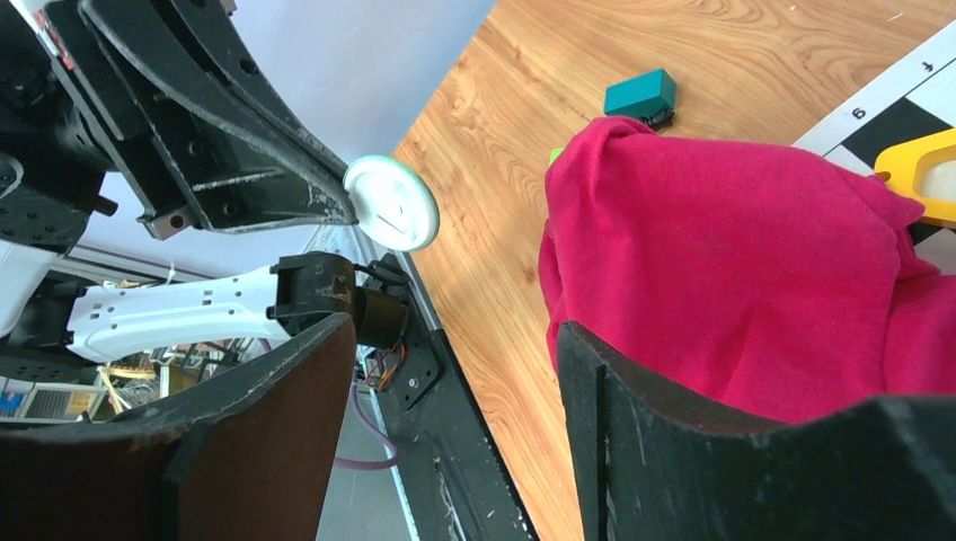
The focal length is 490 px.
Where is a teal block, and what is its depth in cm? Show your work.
Pixel: (638, 96)
Opposite edges: (633, 79), (646, 116)
Size in pixels = √((646 − 633)² + (116 − 79)²) = 39 px
Actual size ≈ 3.2 cm
Depth = focal length × actual size ÷ size in pixels = 490 × 3.2 ÷ 39 = 40.2 cm
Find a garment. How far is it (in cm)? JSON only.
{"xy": [728, 259], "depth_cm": 25.6}
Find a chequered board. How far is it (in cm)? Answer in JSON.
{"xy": [901, 109], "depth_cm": 27.5}
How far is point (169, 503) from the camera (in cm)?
6.1
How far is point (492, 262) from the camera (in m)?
0.490
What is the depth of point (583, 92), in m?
0.462
